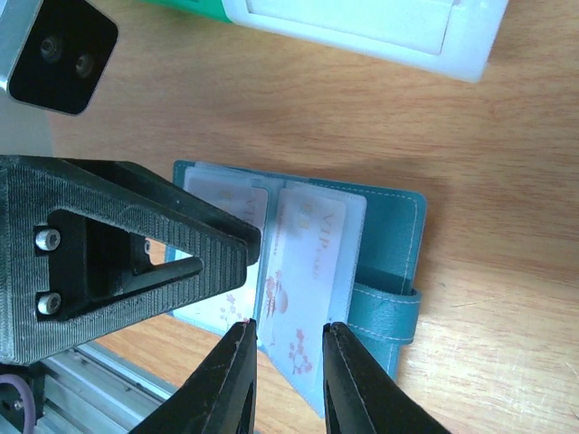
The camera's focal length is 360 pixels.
Query: how much further does the gripper need to advance to be level with the card holder at (383, 305)
a. 5 cm
b. 14 cm
c. 8 cm
Result: a
Query: If you want to line up with the card holder at (383, 305), is it a left or a right move?
a. right
b. left
Result: a
